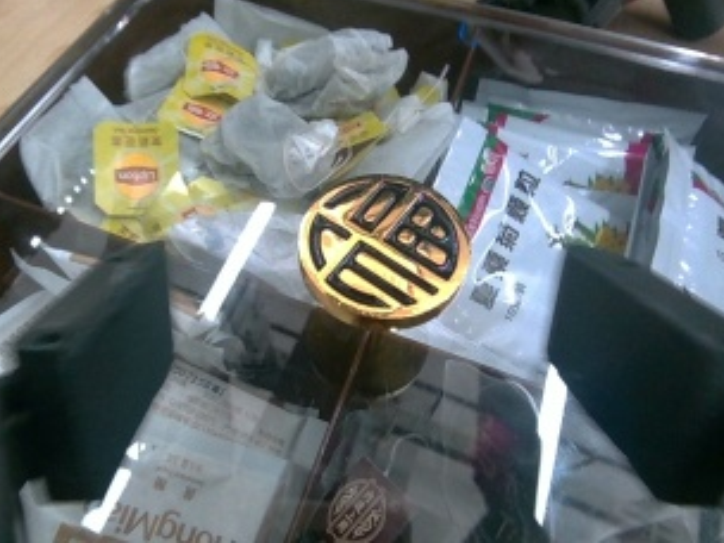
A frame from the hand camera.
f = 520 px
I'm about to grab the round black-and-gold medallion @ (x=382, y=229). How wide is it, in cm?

In reality, the round black-and-gold medallion @ (x=382, y=229) is 3.1 centimeters wide.

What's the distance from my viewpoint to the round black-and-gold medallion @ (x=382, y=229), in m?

In this image, the depth of the round black-and-gold medallion @ (x=382, y=229) is roughly 0.099 meters.

